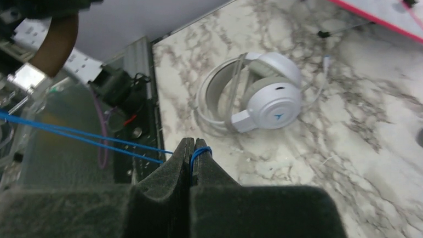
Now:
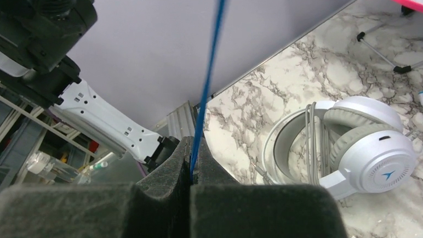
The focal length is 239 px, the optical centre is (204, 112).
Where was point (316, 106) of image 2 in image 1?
[246, 56]
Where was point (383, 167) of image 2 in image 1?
[274, 110]
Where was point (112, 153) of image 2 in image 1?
[68, 79]
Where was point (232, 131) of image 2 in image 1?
[180, 70]
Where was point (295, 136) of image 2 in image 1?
[228, 80]
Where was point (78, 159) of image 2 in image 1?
hidden
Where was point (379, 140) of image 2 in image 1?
[276, 89]
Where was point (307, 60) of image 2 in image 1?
[256, 12]
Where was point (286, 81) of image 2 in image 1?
[234, 30]
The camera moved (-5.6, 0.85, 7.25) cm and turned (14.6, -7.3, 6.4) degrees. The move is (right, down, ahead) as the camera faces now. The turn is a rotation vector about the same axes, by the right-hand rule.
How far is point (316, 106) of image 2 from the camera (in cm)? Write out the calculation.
In image 1: (246, 56)
Lens distortion: small
Corrected for the turn = (246, 56) rotated by (-14.6, 7.3, -6.4) degrees = (273, 111)
Parallax in x = 273 - 316 = -43 px
Pixels from centre = 273 - 204 = 69 px
Depth = (focal length * move right - pixels from centre * move ahead) / parallax = (239 * (-5.6) - 69 * 7.25) / (-43) = (-1338.4 - 500.25) / (-43) = -1838.65 / (-43) = 42.8 cm
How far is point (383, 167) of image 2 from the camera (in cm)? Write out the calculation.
In image 1: (274, 110)
Lens distortion: small
Corrected for the turn = (274, 110) rotated by (-14.6, 7.3, -6.4) degrees = (314, 163)
Parallax in x = 314 - 383 = -69 px
Pixels from centre = 314 - 204 = 110 px
Depth = (focal length * move right - pixels from centre * move ahead) / parallax = (239 * (-5.6) - 110 * 7.25) / (-69) = (-1338.4 - 797.5) / (-69) = -2135.9 / (-69) = 31.0 cm
